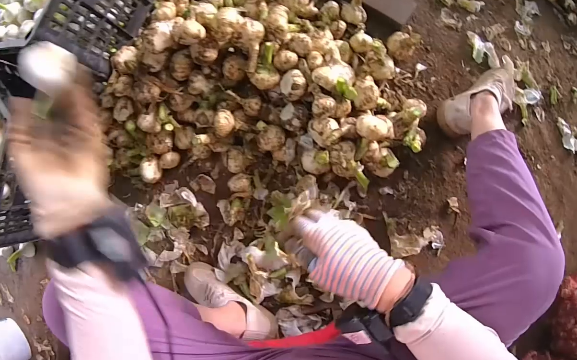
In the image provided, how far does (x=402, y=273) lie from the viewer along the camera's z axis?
270mm

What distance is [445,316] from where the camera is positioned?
241 millimetres

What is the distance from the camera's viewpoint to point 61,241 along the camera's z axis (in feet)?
0.585

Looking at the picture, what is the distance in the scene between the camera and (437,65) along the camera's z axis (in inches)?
21.57

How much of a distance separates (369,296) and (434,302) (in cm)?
6.9

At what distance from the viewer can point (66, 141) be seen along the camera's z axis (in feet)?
0.696

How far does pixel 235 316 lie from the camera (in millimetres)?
502

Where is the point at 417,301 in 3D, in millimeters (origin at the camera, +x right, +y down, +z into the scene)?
(125, 115, 246)

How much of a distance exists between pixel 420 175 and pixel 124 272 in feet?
1.811

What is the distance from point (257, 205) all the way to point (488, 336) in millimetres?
481

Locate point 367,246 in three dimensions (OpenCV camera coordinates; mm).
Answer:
(84, 70, 297)

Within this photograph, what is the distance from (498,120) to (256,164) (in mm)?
476

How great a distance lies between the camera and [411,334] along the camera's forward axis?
248 mm

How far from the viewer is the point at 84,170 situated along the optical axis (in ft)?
0.674

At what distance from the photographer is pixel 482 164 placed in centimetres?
39.1

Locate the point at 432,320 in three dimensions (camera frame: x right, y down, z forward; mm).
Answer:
(143, 137, 240)
